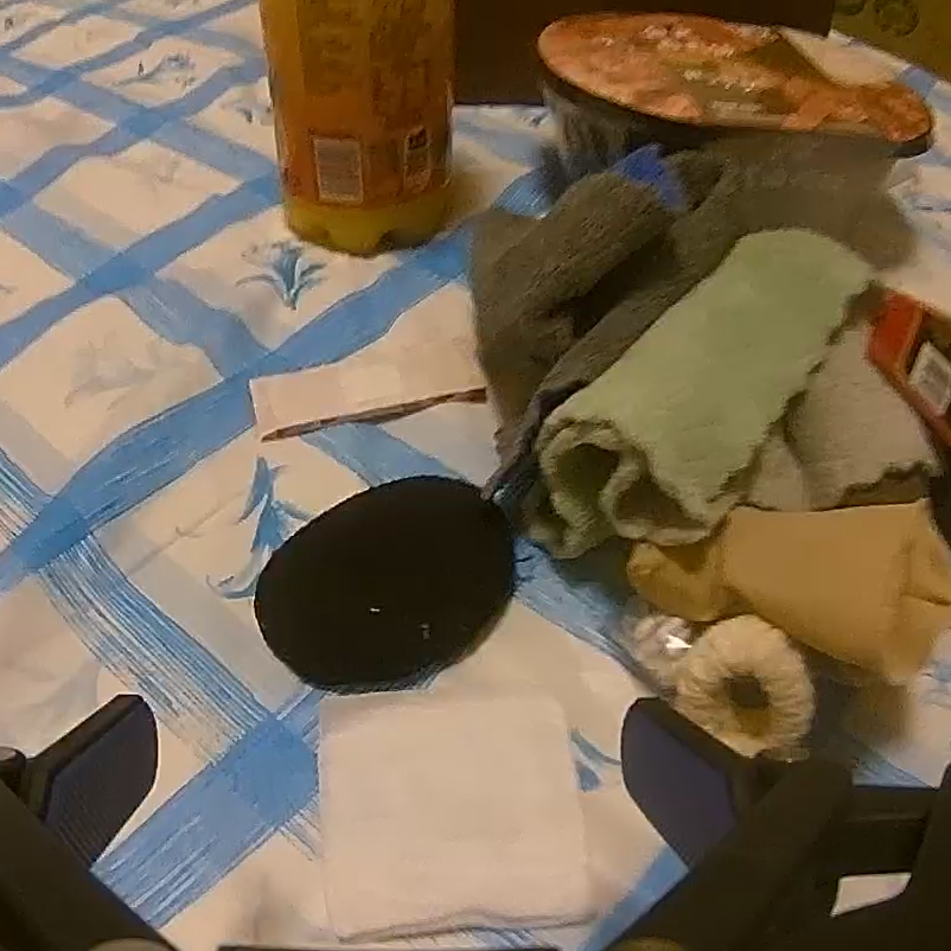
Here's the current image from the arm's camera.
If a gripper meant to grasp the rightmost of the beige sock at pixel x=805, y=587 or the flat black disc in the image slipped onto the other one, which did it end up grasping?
The flat black disc

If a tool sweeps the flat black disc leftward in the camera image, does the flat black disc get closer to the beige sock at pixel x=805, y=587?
No

